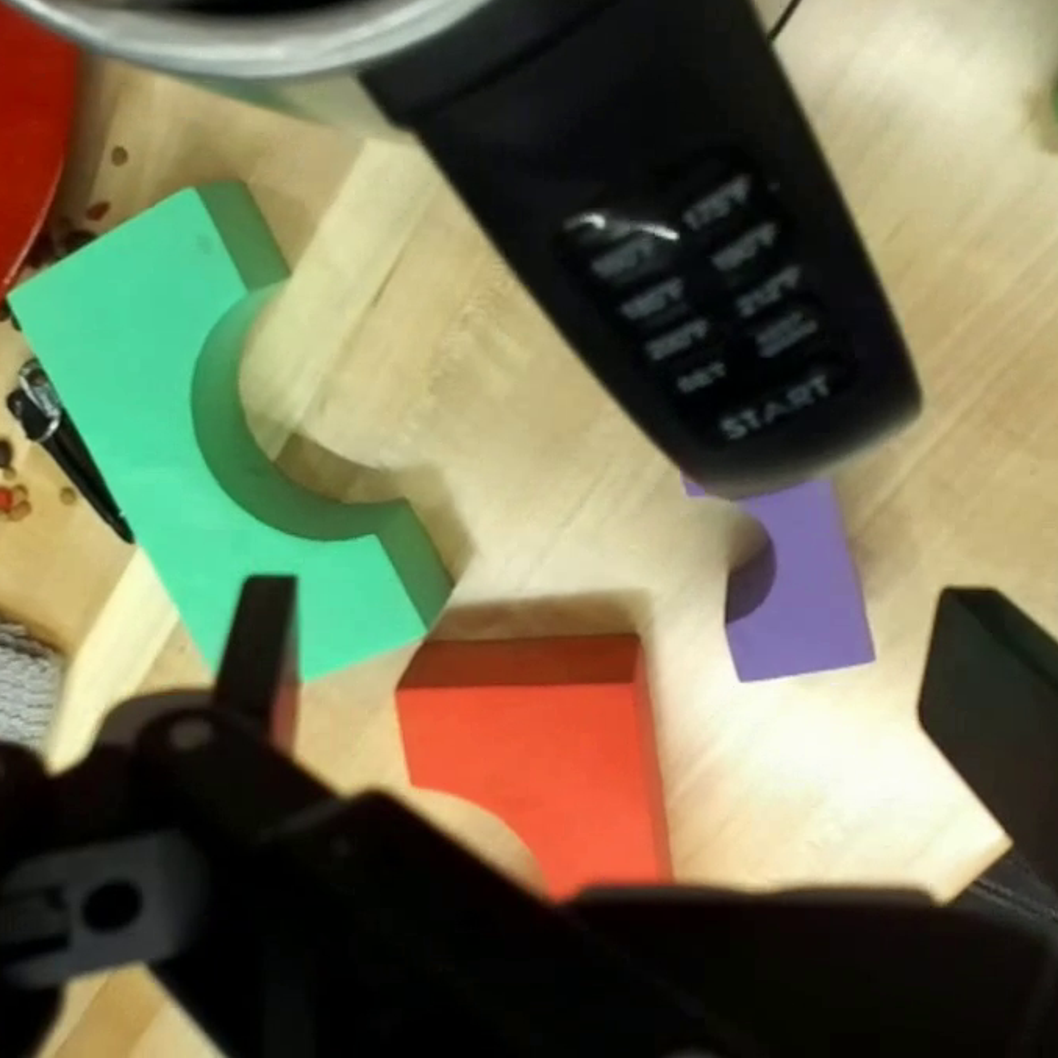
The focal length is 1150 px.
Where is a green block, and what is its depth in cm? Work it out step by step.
Pixel: (136, 313)
Edges: (118, 228), (352, 663)
Span in the image = √((352 - 118)² + (663 - 228)²) = 494 px
Actual span ≈ 15.1 cm
Distance from the camera = focal length · actual span / span in the image = 1150 · 15.1 / 494 = 35.2 cm
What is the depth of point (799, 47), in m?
0.31
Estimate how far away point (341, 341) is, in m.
0.38
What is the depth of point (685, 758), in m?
0.39
